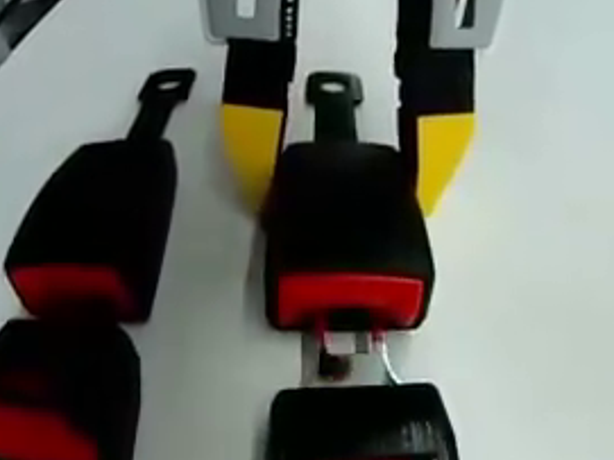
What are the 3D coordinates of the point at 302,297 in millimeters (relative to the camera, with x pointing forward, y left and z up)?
(144, 1, -21)

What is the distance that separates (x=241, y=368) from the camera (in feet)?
0.499

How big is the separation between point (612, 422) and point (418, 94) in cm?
13.7

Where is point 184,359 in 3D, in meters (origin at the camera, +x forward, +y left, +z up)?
(0.154, 0.042, -0.043)

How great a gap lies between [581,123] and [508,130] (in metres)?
0.056

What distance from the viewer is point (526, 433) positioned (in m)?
0.136

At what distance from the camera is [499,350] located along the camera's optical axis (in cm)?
15.6

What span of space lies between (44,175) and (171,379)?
12.9 cm

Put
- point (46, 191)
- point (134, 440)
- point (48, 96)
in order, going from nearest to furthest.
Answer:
point (134, 440) → point (46, 191) → point (48, 96)

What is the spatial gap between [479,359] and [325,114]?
13.1cm

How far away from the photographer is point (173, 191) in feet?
0.612

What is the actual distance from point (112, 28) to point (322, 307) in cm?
27.5

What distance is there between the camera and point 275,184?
0.171 metres

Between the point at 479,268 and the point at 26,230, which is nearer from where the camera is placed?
the point at 26,230

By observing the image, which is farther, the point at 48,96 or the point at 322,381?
the point at 48,96

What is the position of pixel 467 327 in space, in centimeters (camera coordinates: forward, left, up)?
(16.2, -5.7, -3.5)

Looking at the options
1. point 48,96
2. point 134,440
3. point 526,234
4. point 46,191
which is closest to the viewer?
point 134,440

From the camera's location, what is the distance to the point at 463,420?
0.460ft

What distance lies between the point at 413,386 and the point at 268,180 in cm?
9.2

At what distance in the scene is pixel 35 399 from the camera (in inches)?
4.41

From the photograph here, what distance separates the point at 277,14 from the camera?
0.148 metres

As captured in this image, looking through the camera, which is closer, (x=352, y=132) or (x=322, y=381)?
(x=322, y=381)

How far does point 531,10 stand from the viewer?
0.350m
